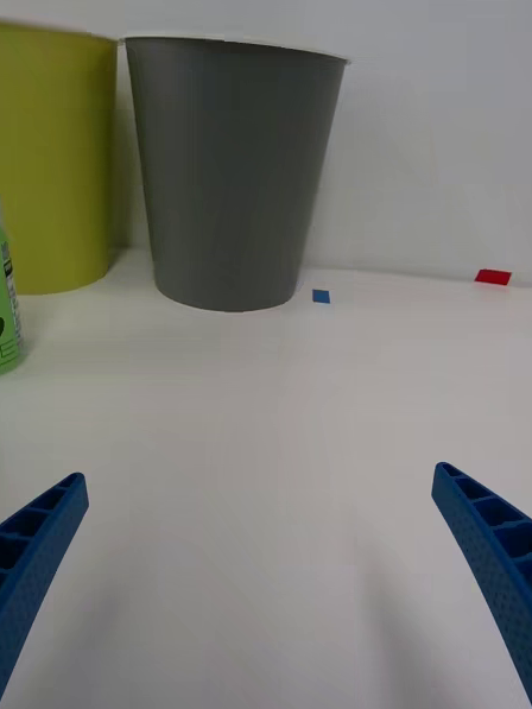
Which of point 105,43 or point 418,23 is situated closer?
point 105,43

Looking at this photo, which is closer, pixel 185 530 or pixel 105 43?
pixel 185 530

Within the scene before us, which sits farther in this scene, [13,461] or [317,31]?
[317,31]

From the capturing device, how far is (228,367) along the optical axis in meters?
0.371

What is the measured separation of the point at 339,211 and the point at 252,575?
1.550 feet

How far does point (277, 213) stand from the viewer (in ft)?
1.388

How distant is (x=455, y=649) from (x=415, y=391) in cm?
20.0

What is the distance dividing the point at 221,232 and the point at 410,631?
334 mm

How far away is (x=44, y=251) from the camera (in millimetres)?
437

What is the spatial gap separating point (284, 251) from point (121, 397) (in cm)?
22.0

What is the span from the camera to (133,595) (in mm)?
200

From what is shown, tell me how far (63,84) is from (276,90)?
0.176 metres

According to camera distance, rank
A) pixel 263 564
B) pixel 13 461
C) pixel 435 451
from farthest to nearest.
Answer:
pixel 435 451 → pixel 13 461 → pixel 263 564

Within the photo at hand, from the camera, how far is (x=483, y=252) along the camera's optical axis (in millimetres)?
604

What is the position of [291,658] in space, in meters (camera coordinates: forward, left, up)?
(0.184, -0.010, -0.120)

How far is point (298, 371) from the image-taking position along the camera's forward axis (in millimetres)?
377

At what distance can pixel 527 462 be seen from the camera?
303 mm

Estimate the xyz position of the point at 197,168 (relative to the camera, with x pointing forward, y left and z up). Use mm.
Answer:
(389, 58, 158)

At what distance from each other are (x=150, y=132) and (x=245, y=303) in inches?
6.88

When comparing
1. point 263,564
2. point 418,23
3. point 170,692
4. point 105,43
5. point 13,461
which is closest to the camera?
point 170,692

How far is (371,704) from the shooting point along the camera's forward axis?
0.173 metres

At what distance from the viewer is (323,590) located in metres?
0.211

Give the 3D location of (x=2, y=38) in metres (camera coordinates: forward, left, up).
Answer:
(0.334, 0.194, 0.233)
